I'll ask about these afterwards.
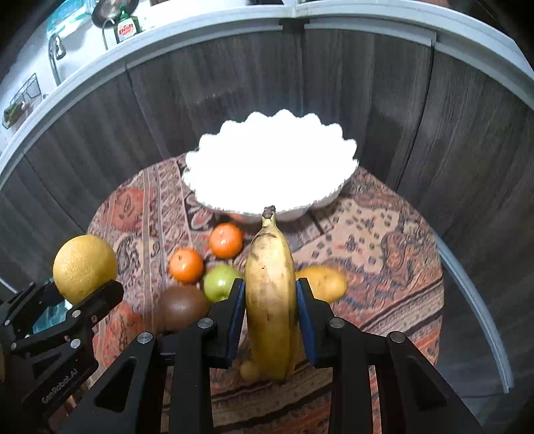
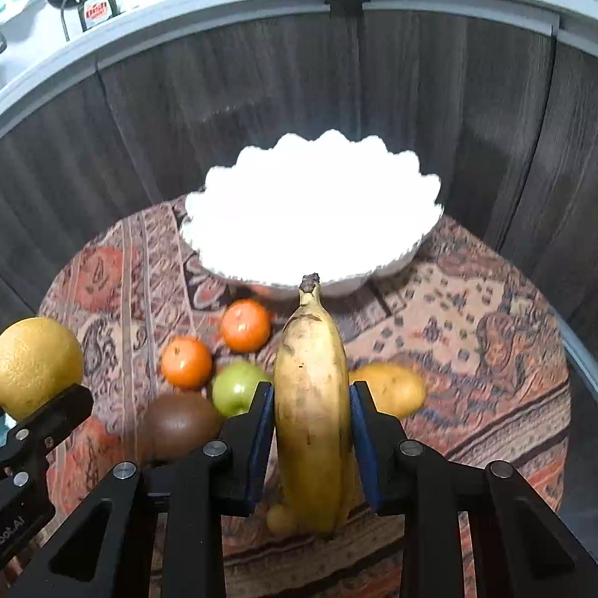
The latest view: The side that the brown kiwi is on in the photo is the left.
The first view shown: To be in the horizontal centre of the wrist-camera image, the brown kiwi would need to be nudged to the right.
